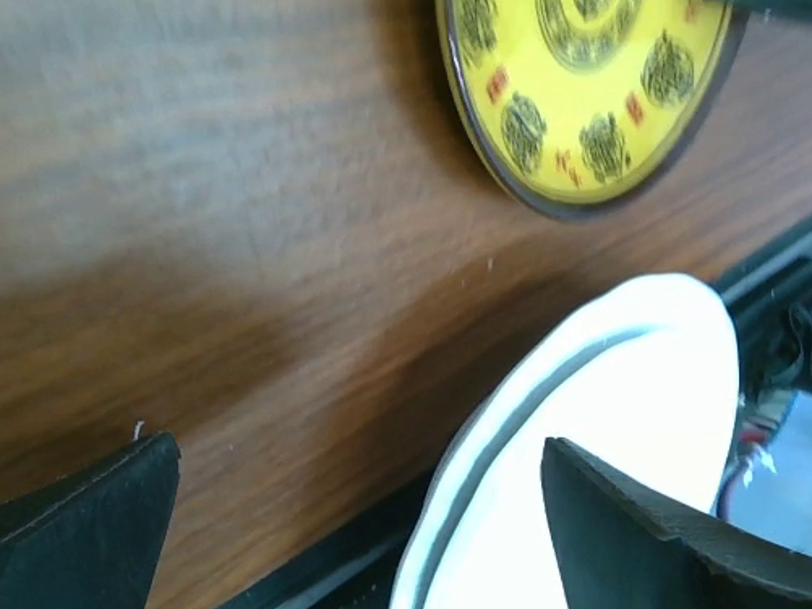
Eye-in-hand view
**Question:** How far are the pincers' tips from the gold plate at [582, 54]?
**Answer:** Approx. 5.8 inches.

